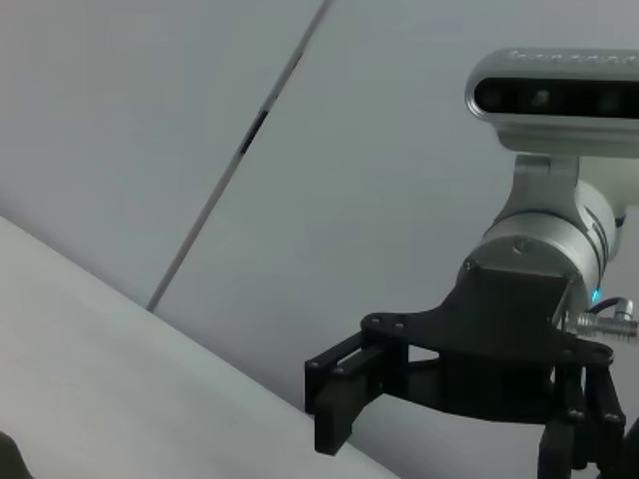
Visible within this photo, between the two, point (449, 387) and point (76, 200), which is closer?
point (449, 387)

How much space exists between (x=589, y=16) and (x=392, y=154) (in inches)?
7.04

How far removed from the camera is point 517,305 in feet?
1.395

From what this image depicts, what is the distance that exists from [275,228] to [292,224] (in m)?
0.015

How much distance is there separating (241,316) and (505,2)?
1.081 feet

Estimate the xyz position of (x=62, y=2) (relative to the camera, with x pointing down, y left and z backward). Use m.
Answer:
(-0.200, 0.217, -0.811)

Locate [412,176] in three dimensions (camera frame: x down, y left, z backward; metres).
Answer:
(-0.051, -0.074, -0.792)

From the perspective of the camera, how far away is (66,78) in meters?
0.820

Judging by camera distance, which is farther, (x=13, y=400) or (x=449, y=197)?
(x=449, y=197)

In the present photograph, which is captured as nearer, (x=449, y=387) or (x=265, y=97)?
(x=449, y=387)

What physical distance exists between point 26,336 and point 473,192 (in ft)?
1.183

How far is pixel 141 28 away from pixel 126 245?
185 millimetres

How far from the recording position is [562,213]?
0.504 meters

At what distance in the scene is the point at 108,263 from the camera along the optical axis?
835 millimetres

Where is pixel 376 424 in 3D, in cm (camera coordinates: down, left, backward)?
(15.2, -4.6, -82.2)

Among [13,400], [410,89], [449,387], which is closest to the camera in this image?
[449,387]

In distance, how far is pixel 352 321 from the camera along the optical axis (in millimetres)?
811

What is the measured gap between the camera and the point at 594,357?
40.3 centimetres

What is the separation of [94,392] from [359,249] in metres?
0.267

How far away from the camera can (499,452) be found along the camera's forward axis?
812 millimetres

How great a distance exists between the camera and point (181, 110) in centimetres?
81.0

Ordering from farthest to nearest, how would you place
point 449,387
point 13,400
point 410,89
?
1. point 410,89
2. point 13,400
3. point 449,387

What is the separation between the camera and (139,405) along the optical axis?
2.117ft
